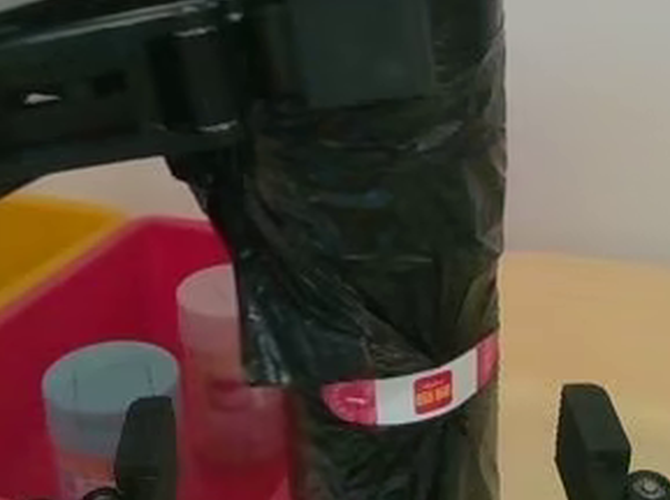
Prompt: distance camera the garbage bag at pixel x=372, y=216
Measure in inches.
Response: About 6.0 inches.

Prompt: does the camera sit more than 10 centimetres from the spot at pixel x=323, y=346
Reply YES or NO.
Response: YES

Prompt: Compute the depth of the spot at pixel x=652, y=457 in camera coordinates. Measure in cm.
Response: Estimated at 42.6 centimetres.

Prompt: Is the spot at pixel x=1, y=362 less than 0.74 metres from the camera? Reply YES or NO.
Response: YES

